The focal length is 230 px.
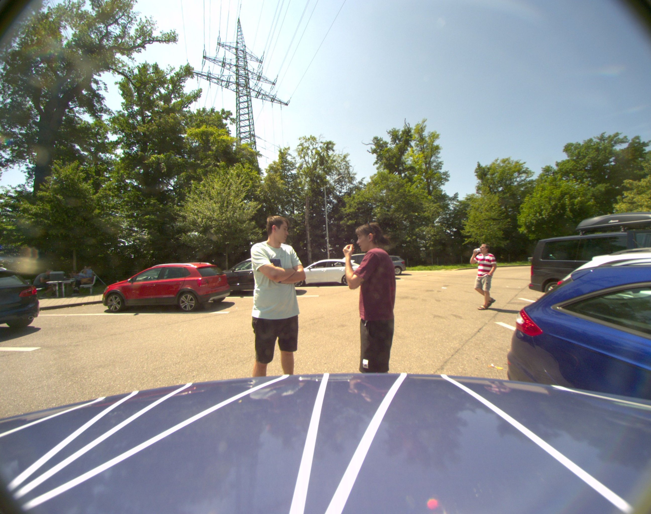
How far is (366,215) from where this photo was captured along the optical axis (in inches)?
1244

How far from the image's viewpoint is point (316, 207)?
28312 millimetres

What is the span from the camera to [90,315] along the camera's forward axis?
7363 millimetres

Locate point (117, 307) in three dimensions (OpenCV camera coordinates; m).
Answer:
(-6.42, 1.47, 7.01)

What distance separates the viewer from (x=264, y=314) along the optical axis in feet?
6.74

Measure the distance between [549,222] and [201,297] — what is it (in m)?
33.2

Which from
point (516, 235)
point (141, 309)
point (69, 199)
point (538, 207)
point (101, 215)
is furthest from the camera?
point (516, 235)

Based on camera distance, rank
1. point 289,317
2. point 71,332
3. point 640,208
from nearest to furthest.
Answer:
point 289,317, point 71,332, point 640,208

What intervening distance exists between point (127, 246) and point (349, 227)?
21.2 m

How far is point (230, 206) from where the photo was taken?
18.5m

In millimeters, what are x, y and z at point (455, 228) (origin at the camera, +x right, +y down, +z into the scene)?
(19922, -4783, 35294)

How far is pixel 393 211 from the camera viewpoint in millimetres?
27101

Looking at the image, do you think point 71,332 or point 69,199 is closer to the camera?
point 71,332

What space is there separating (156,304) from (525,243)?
4757 cm

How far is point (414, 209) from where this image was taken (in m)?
27.6

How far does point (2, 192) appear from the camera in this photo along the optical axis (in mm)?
17698

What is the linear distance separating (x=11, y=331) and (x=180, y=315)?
3.51m

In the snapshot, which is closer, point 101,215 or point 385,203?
point 101,215

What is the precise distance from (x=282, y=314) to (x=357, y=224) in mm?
25401

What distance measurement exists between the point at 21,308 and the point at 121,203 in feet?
63.6

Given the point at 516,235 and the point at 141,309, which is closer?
the point at 141,309

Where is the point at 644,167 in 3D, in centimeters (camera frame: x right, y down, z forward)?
(1936, -561, 1393)

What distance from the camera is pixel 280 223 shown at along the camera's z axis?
81.9ft
